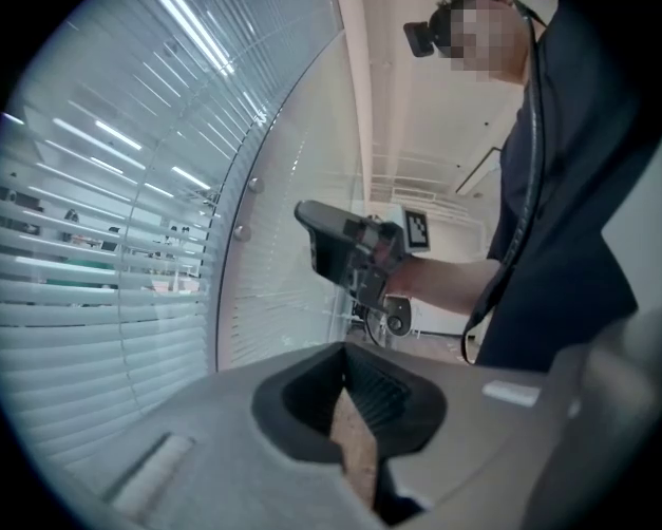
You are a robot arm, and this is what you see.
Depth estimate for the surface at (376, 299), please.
I'd estimate 21.6cm.

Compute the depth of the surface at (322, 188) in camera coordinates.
69.0cm.

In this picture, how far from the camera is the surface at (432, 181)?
276.1cm.

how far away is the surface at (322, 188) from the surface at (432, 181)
About 329.0cm apart.

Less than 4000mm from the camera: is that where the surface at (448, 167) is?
yes

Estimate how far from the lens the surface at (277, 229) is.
41.9cm.

